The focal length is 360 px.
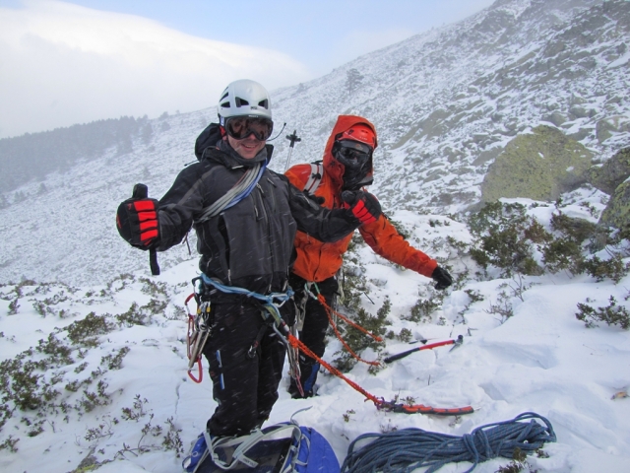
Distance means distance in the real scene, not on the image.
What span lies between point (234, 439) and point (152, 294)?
20.7 feet

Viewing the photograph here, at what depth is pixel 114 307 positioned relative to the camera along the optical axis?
6.90 meters

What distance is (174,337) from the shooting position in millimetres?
5379

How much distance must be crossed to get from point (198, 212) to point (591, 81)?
2993 centimetres

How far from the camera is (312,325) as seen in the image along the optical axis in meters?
3.69

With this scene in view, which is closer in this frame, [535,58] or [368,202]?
[368,202]

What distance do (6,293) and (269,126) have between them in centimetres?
849

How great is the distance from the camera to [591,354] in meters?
2.90

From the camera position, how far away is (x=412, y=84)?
4156cm

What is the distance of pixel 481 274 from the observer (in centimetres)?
609

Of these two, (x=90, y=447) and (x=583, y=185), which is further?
(x=583, y=185)

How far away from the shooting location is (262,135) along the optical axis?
2.57 m

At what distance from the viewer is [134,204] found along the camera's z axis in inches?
74.5

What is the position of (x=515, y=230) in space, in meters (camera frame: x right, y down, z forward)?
(3.42, -0.11, 6.23)

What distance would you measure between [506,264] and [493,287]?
2.59 ft

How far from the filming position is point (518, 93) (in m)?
26.9

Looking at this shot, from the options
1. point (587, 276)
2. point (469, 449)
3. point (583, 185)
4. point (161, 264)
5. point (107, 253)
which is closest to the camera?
point (469, 449)

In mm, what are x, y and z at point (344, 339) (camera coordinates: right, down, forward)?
(357, 1265, 4480)

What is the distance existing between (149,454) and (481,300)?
4099 mm

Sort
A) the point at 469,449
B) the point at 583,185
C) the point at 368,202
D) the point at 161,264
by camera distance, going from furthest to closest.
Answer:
the point at 161,264 → the point at 583,185 → the point at 368,202 → the point at 469,449

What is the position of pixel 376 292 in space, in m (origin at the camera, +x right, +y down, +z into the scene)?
(0.97, 0.87, 5.73)

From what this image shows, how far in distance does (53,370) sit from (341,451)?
378cm

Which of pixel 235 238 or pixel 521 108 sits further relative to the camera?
pixel 521 108
